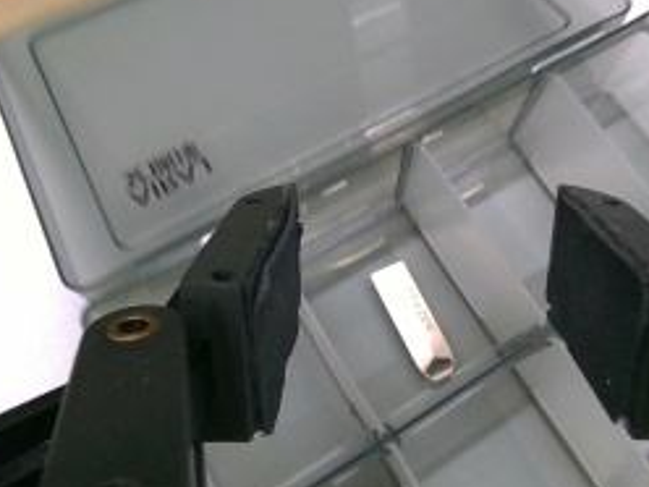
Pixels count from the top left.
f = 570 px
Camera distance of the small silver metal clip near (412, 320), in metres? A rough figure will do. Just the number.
0.18

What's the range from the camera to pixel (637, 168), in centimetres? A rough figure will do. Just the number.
20

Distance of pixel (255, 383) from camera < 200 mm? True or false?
True

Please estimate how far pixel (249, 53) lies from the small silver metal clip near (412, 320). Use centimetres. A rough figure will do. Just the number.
12

